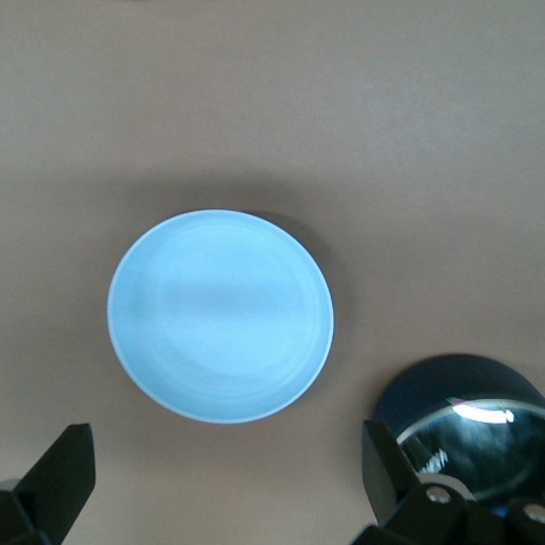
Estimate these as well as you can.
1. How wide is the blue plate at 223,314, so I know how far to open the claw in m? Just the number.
0.200
